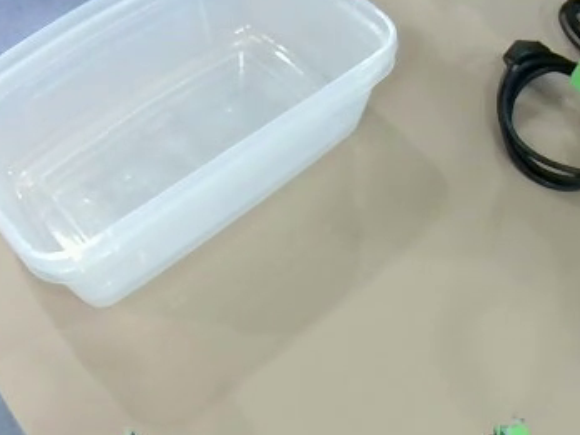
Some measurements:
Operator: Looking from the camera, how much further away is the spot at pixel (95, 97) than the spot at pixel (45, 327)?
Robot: 3.1 in
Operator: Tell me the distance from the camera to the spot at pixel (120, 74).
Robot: 21.0 in
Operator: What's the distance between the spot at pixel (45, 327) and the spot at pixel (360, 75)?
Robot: 12.2 in
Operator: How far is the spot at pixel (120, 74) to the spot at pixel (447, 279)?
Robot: 13.4 in
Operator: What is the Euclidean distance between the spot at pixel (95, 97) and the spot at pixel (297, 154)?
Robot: 7.8 in
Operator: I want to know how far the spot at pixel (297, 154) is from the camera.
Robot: 18.9 in
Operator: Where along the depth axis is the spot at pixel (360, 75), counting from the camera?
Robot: 17.4 in
